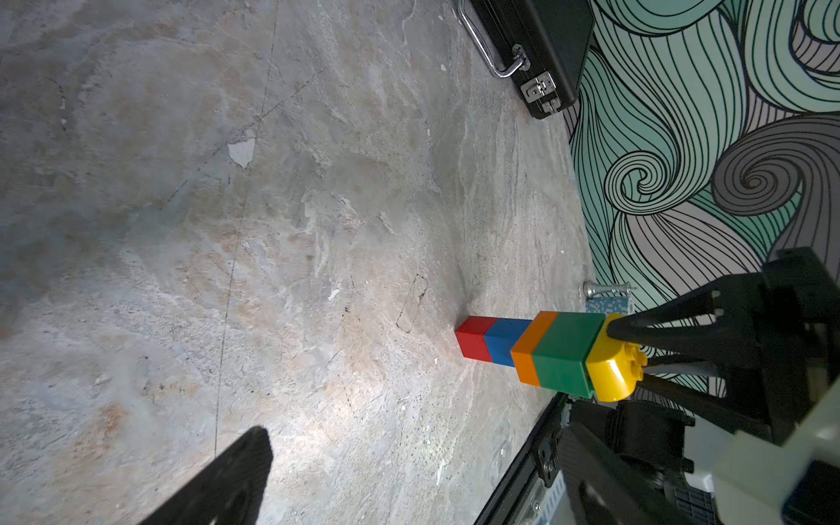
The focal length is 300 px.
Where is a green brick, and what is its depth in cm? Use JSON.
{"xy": [561, 352], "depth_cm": 23.1}
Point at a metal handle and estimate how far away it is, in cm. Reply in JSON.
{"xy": [520, 64], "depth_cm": 39.6}
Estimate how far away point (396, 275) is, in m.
0.280
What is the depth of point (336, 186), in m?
0.246
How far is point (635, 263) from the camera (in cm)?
62.6
